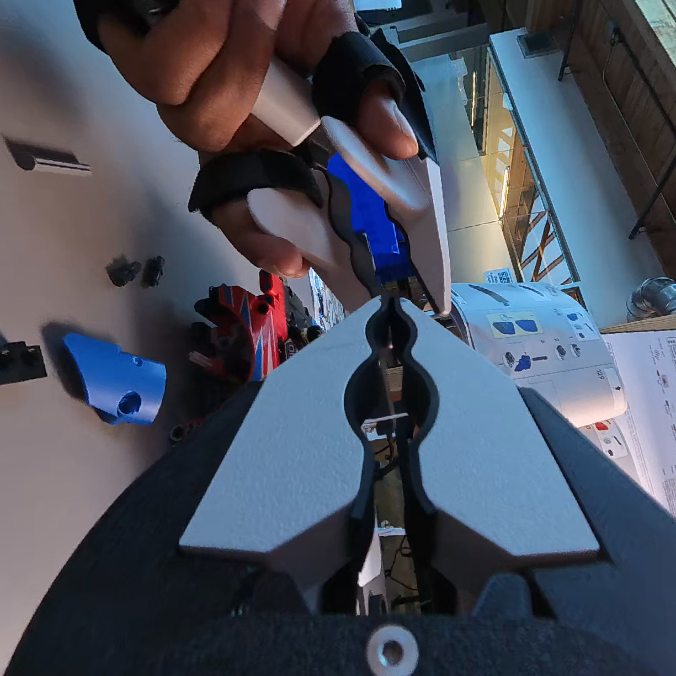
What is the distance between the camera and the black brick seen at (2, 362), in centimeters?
Around 13.7 centimeters
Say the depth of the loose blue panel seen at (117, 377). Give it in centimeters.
Around 17.1 centimeters
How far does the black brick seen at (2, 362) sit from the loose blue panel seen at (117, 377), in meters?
Around 0.038 meters
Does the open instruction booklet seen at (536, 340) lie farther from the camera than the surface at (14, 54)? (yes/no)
Yes
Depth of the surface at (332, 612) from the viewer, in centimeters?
Around 29.9 centimeters
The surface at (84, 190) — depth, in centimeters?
Around 19.1 centimeters
